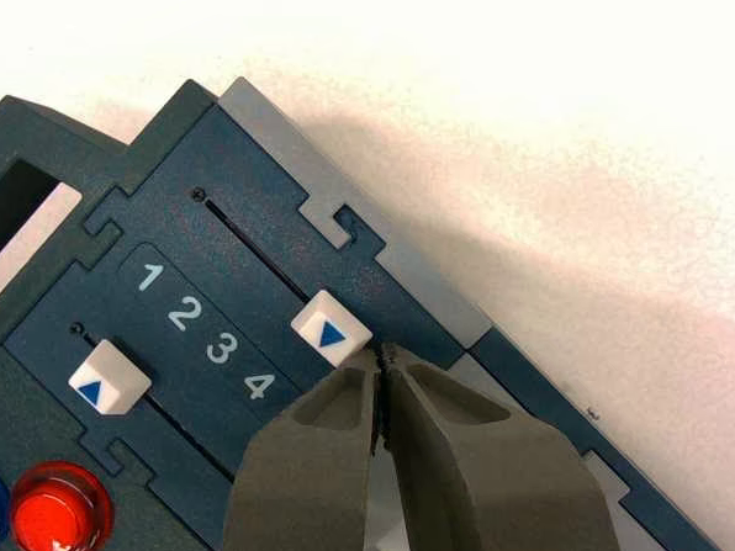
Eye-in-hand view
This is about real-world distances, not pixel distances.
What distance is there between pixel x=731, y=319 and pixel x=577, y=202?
8.5 cm
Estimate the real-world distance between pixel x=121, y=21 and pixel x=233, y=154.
13.5 cm
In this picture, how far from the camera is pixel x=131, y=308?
15.2 cm
